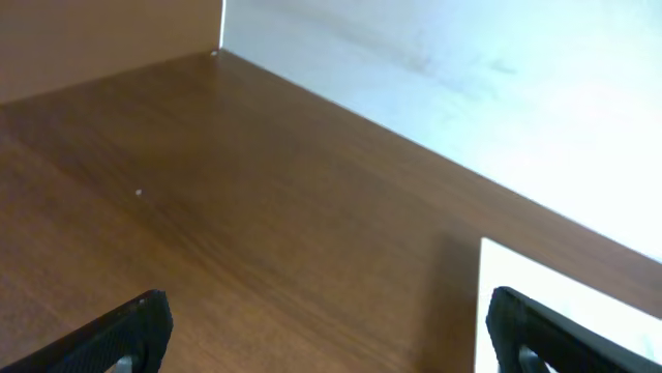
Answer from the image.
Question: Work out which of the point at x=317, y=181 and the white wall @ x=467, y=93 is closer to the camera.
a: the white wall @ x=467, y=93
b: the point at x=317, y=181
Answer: b

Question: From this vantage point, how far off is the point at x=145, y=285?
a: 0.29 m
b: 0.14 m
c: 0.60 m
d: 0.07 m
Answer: a

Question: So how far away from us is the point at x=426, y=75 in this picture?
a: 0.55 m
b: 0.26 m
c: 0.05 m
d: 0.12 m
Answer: a

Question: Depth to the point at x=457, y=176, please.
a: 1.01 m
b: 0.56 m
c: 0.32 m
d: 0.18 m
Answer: b

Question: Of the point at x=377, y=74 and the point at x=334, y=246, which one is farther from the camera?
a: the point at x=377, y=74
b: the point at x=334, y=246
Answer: a

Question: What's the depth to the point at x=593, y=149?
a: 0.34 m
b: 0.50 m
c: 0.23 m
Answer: b

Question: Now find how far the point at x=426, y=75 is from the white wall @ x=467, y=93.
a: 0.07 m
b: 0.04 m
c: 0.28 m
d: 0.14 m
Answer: a

